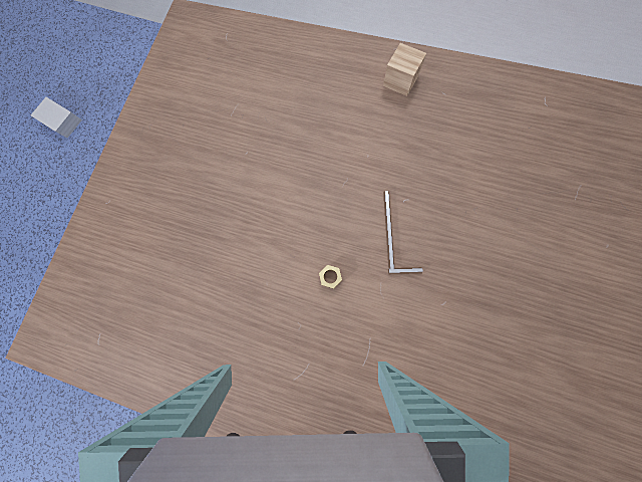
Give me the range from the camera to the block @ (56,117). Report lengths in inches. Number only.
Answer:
12.4
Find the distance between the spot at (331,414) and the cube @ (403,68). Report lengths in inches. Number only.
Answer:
13.0
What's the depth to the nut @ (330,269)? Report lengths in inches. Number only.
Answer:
10.3
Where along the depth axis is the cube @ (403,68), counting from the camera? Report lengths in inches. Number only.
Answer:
10.8
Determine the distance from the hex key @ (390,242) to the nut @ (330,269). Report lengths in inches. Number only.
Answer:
2.5
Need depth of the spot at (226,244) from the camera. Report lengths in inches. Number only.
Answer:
11.2
